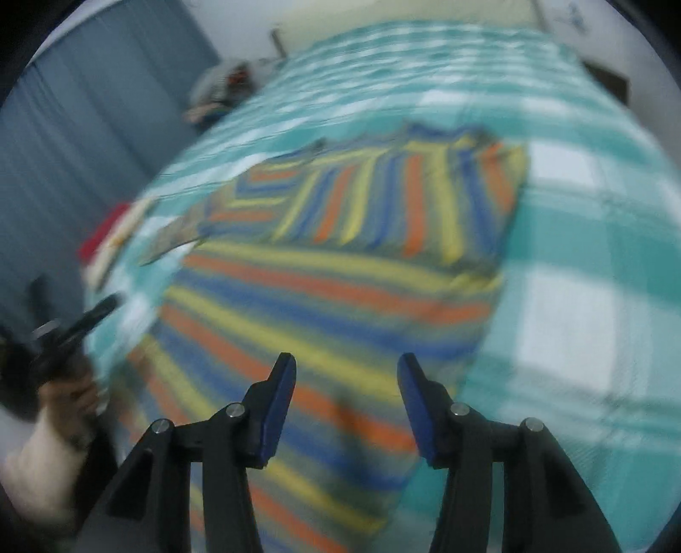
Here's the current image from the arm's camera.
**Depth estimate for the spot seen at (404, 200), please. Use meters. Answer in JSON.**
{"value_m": 0.215}

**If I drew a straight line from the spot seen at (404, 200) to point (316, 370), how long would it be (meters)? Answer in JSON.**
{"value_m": 0.158}

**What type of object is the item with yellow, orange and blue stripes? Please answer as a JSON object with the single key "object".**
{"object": "garment"}

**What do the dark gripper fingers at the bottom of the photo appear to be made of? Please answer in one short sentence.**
They appear to be made of hard plastic.

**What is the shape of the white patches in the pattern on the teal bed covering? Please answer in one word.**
Rectangular

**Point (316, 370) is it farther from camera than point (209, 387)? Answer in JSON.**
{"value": false}

